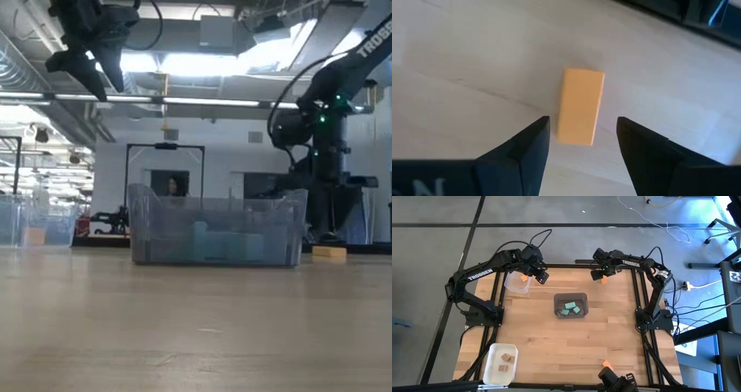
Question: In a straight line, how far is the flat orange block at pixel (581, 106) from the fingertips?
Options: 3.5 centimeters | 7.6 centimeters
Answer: 3.5 centimeters

